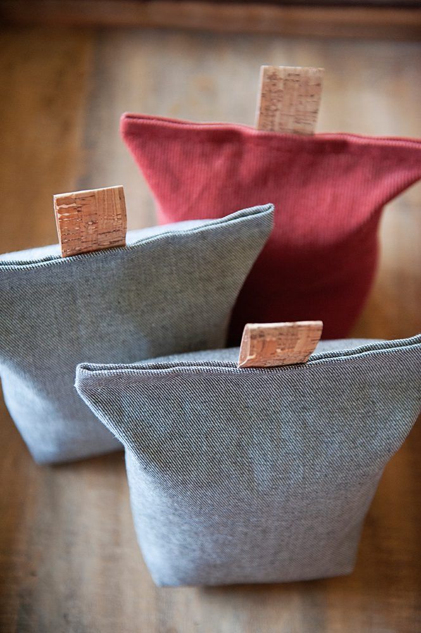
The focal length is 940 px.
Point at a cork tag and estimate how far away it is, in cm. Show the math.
Location: (278, 343)
Edge pixels: (240, 351), (321, 334)
Apparent size = sqrt((321 - 240)**2 + (351 - 334)**2) = 83 px
Actual size ~ 2.6 cm
Distance from the camera = focal length * actual size / apparent size = 940 * 2.6 / 83 = 29.4 cm
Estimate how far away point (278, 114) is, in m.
0.373
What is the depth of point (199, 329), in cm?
36.4
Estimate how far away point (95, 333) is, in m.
0.344
